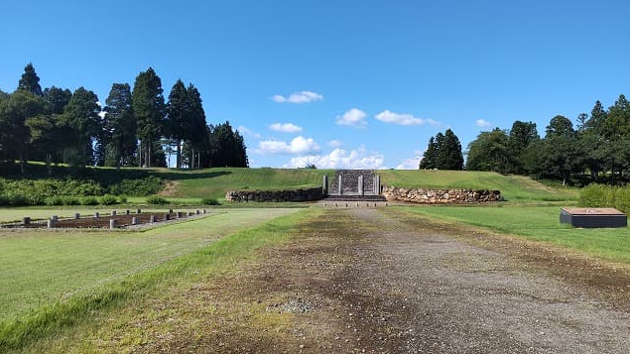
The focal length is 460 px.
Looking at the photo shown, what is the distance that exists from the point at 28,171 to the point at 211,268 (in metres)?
64.2

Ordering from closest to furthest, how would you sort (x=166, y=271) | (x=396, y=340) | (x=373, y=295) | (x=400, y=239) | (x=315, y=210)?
(x=396, y=340)
(x=373, y=295)
(x=166, y=271)
(x=400, y=239)
(x=315, y=210)

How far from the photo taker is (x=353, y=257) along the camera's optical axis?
1083cm

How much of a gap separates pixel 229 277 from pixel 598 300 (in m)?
6.00

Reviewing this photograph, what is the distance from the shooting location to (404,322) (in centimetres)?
564

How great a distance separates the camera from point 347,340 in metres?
5.07

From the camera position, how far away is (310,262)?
1017 cm

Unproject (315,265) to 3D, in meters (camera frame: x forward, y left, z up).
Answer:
(9.79, -0.02, -1.89)

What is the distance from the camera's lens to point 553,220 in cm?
2159

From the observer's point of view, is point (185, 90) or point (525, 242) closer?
point (525, 242)

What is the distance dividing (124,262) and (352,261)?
503 centimetres

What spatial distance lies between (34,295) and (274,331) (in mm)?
4032

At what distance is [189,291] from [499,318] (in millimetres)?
4605

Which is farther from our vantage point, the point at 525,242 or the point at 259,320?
the point at 525,242

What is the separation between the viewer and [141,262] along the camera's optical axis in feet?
32.8

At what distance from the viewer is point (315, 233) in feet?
53.5

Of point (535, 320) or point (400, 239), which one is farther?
point (400, 239)

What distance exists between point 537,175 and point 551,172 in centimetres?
220

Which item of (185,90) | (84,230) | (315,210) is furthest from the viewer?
(185,90)

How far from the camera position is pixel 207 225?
2001cm

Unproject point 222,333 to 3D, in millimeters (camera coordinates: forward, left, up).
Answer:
(5297, 1067, -1813)

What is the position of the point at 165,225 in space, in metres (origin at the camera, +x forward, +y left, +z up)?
(19.93, 6.52, -2.12)

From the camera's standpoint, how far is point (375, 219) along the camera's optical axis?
75.1ft
